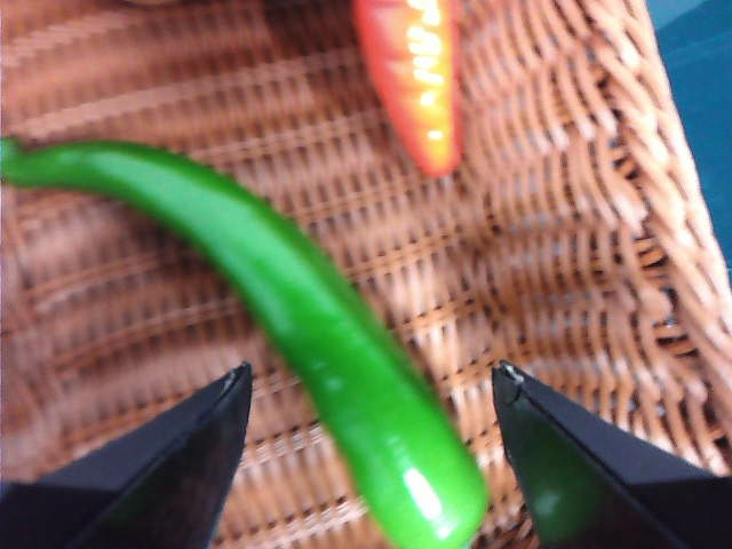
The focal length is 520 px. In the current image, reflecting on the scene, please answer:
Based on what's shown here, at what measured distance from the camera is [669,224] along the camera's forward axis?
11.8 centimetres

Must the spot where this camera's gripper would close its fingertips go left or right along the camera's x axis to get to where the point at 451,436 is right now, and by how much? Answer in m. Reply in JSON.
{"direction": "right", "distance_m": 0.020}

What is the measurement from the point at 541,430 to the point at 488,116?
88 millimetres

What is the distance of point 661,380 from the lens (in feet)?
0.410

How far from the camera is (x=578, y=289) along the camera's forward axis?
13.7 centimetres

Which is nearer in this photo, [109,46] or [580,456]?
[580,456]

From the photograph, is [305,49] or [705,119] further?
[705,119]

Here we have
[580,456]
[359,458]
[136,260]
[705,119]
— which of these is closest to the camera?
[580,456]

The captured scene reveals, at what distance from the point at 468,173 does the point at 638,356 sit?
7.0cm

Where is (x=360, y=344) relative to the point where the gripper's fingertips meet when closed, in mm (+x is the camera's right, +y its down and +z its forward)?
(-3, -10, -4)

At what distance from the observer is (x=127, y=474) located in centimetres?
8.1

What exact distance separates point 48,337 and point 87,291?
0.016 m

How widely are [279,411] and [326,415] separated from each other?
0.031 m

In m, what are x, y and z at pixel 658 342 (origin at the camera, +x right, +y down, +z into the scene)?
(0.068, 0.016, 0.125)

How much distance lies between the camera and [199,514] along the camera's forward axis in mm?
101

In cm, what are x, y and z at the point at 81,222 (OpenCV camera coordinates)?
(-8.5, -1.5, 15.2)

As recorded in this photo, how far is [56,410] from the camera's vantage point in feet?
0.476

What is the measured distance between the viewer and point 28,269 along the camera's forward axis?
0.485 feet

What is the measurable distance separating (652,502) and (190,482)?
7.7 cm

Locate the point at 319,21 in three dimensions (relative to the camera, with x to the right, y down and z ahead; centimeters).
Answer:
(-1.7, -7.9, 16.1)

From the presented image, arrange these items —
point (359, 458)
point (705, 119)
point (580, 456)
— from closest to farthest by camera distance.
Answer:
point (580, 456)
point (359, 458)
point (705, 119)

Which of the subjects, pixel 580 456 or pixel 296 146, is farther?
pixel 296 146

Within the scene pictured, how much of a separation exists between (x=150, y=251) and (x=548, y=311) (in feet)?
0.383

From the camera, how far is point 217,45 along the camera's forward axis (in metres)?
0.159

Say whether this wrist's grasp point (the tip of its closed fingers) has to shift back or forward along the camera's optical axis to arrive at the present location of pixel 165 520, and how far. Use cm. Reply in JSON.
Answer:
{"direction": "back", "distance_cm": 4.5}

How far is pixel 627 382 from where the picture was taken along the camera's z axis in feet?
0.434

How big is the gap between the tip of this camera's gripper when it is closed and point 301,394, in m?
0.034
